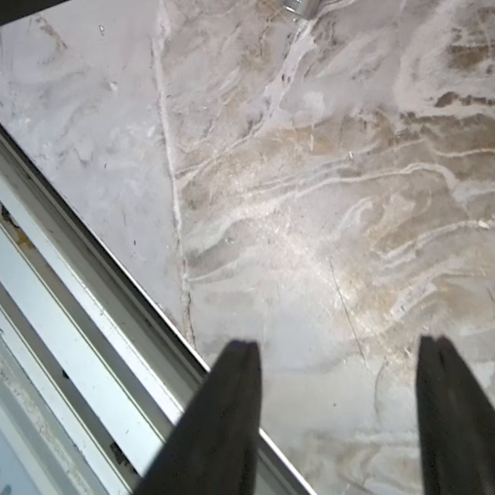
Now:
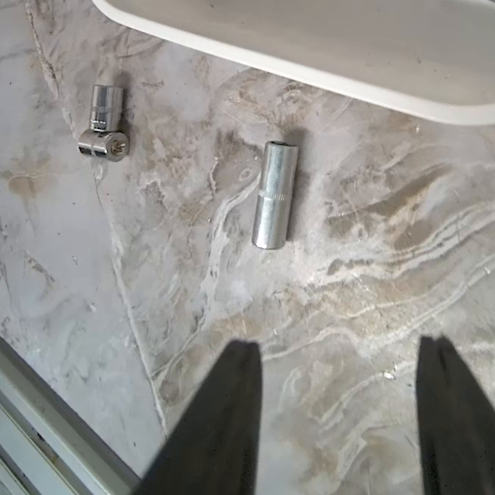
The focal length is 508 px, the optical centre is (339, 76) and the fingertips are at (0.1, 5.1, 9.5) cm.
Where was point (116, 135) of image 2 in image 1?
out of view
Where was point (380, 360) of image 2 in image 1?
[477, 207]
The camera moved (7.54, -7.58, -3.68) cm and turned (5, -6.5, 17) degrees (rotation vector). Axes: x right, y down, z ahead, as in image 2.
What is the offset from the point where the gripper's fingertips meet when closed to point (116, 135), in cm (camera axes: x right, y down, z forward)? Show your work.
Match in image 1: out of view, so can't triangulate
Depth ≈ 30.7 cm
Right of the camera ≈ -13.5 cm
Down from the camera ≈ 3.3 cm
From the fingertips = (right, down, depth) - fingertips = (-13.5, 3.3, 30.7) - (0.1, 5.1, 9.5) = (-13.6, -1.8, 21.2) cm
Is that point where the fingertips would close? no
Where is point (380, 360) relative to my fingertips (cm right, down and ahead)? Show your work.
Match in image 1: (477, 207)
Lens distortion: small
With the camera's turn undone = (477, 207) rotated by (-5, 6.5, -17) degrees = (586, 203)
Shift in x = 586 - 380 = 206 px
Pixels from centre = 586 - 339 = 247 px
Depth = (focal length * move right - pixels from centre * move ahead) / shift = (508 * 7.54 - 247 * (-3.68)) / 206 = (3830.32 - (-908.96)) / 206 = 4739.28 / 206 = 23.0 cm
Right of the camera ≈ 1.8 cm
Down from the camera ≈ 12.0 cm
From the fingertips = (right, down, depth) - fingertips = (1.8, 12.0, 23.0) - (0.1, 5.1, 9.5) = (1.7, 6.9, 13.5) cm
Is that point where the fingertips would close? no
